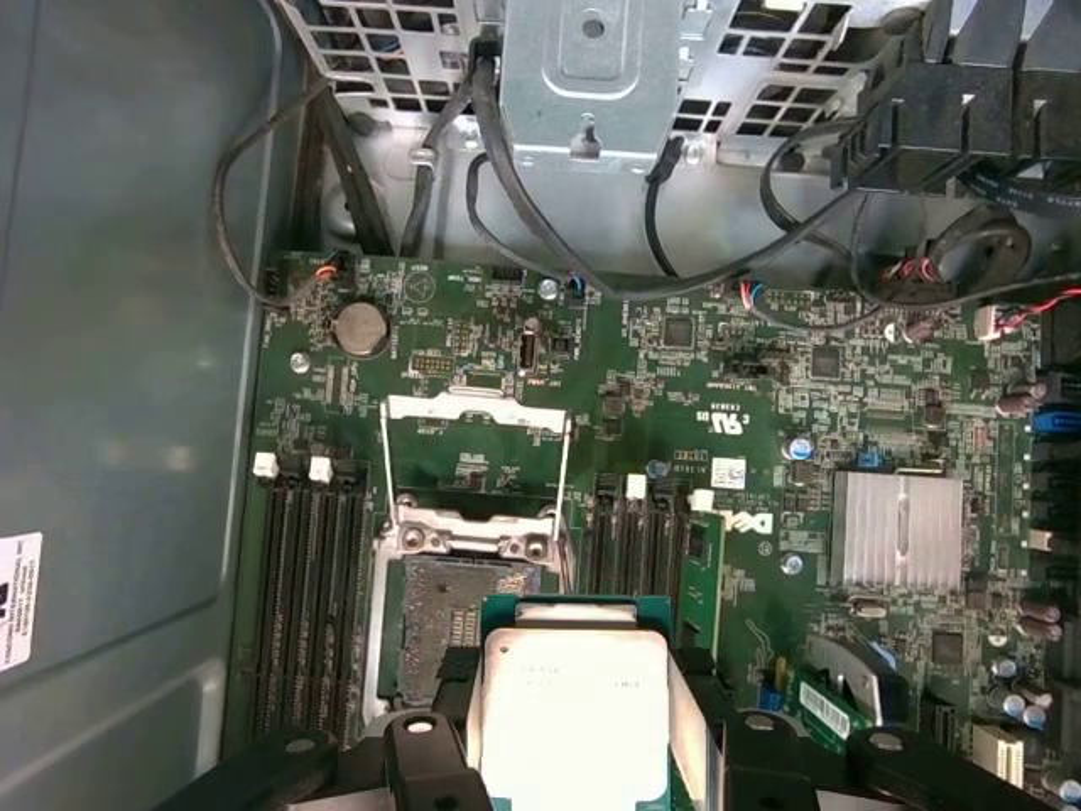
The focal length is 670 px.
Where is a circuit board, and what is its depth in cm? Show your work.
Location: (722, 413)
Endpoints: (246, 505), (1026, 501)
Size in pixels = sqrt((1026 - 246)^2 + (505 - 501)^2) = 780 px
Physical size ≈ 29.9 cm
Distance = focal length * physical size / size in pixels = 670 * 29.9 / 780 = 25.7 cm
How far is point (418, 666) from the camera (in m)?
0.250
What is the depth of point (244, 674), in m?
0.252
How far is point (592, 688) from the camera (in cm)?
15.1
